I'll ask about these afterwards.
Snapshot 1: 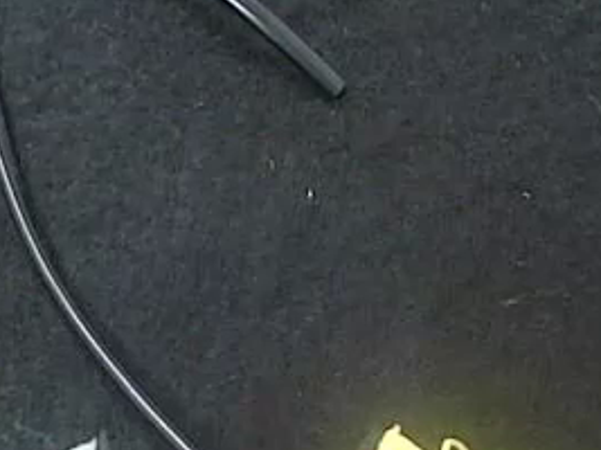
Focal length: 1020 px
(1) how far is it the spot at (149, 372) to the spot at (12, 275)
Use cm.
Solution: 3
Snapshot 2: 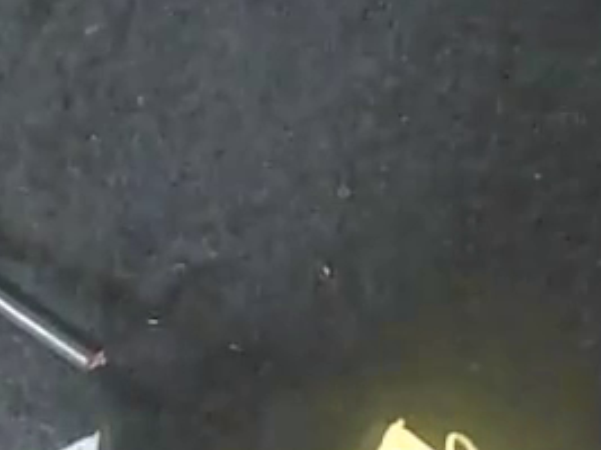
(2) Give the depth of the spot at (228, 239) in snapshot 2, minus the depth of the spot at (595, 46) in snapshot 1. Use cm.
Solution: -9
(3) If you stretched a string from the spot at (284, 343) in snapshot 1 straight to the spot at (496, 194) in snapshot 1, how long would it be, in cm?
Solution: 5
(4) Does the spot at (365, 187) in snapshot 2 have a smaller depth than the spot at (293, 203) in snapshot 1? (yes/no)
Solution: Yes.
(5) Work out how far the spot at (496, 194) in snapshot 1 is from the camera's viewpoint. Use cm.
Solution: 21
